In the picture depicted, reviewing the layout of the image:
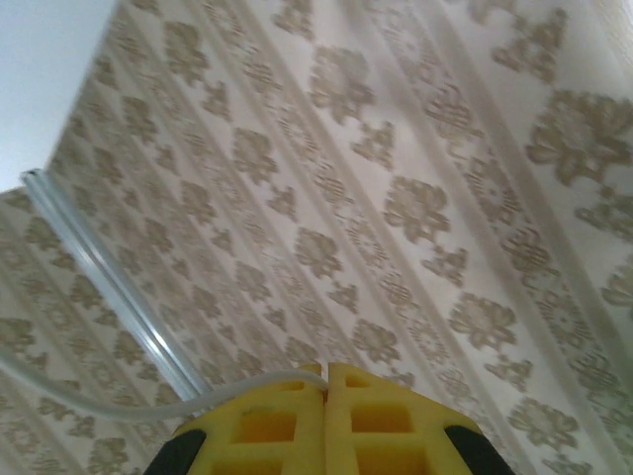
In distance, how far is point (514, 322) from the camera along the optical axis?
14.43 inches

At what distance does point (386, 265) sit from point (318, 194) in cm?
10.6

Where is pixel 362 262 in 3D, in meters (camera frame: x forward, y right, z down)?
(0.433, 0.048, 0.029)

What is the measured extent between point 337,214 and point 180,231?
0.951 feet

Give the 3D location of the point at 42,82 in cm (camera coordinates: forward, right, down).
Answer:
(226.1, -164.3, -91.5)

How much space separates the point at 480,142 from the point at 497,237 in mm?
86

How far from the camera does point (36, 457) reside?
62.3 cm

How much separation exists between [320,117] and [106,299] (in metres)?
0.623

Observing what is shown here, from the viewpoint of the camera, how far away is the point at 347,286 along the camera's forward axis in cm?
46.2

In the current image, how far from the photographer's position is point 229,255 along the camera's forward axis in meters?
0.556

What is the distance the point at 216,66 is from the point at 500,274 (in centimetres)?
35.7

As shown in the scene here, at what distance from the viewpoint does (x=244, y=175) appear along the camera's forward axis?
46.6cm

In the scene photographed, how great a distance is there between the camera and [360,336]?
19.35 inches

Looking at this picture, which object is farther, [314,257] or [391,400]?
[314,257]

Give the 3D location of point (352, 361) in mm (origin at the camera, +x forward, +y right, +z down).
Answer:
(522, 45, 168)

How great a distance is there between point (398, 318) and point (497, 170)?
0.669ft

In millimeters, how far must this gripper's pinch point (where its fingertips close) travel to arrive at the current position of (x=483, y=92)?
274

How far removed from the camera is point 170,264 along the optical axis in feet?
2.146

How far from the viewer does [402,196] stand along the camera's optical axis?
0.369m

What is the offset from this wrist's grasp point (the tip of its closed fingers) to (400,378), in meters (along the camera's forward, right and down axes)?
(0.394, 0.101, 0.143)

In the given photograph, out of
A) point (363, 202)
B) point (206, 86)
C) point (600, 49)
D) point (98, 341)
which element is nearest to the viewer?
point (600, 49)

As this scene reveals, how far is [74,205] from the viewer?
73.2 cm

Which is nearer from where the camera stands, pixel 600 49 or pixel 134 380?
pixel 600 49

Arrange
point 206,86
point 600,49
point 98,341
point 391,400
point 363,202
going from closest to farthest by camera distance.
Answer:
point 391,400, point 600,49, point 363,202, point 206,86, point 98,341

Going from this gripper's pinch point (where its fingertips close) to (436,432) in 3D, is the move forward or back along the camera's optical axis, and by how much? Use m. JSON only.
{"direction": "back", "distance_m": 0.032}

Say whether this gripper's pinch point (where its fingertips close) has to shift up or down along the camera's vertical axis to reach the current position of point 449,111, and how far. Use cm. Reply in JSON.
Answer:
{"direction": "up", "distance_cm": 13.7}

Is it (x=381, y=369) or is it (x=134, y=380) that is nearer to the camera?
(x=381, y=369)
